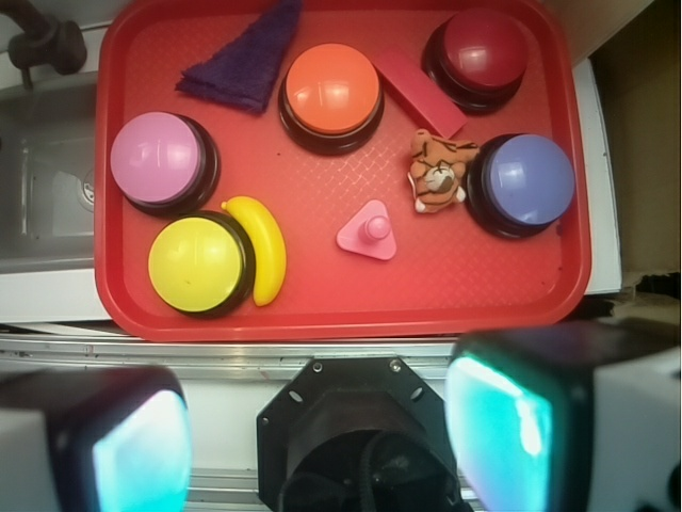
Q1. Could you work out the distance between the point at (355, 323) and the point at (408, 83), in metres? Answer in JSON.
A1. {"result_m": 0.203}

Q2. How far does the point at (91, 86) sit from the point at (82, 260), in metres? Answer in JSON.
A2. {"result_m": 0.155}

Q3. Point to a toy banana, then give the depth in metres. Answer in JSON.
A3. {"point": [262, 245], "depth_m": 0.271}

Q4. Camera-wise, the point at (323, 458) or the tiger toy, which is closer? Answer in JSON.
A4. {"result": "point at (323, 458)"}

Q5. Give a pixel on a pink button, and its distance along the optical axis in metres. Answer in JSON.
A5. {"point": [160, 158], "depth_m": 0.259}

